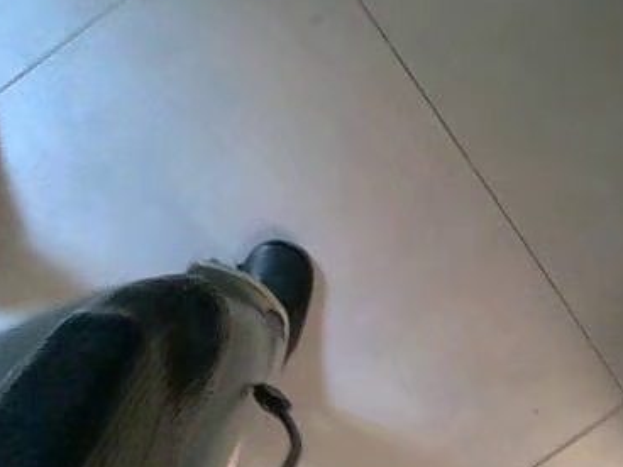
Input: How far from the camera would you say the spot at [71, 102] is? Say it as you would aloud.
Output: sixty-one centimetres
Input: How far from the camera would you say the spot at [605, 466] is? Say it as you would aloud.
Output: sixty-one centimetres
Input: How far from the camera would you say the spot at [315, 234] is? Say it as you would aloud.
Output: sixty-one centimetres
